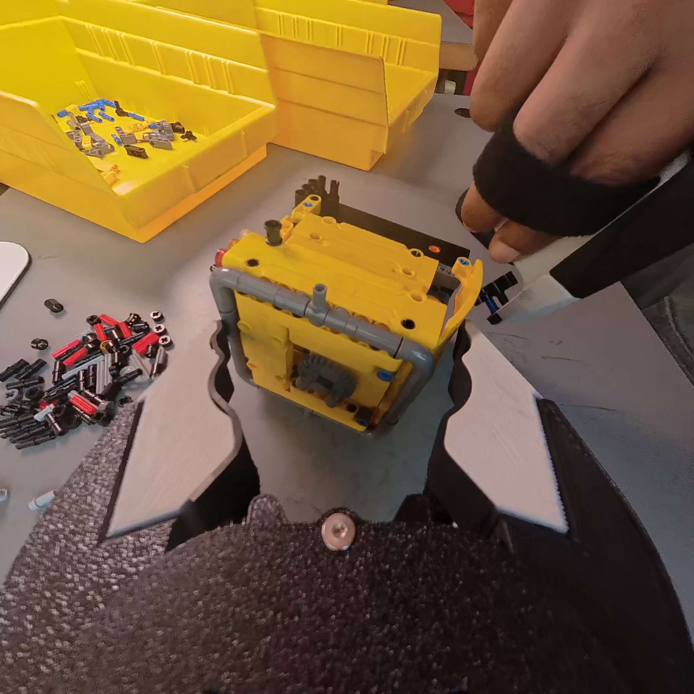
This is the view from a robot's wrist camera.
The grey table at (563, 375) lies at roughly 20.8 cm from the camera.
The straight-line distance between the yellow bin at (210, 157) and the grey table at (563, 375) is 33.5 cm.
Looking through the camera, the yellow bin at (210, 157) is about 25.5 cm away.
The distance separating the yellow brick model at (323, 319) and the spot at pixel (310, 408) is roughly 6.7 cm.
The 3D distance between the spot at pixel (360, 495) and the spot at pixel (612, 275) comes to 14.5 cm.
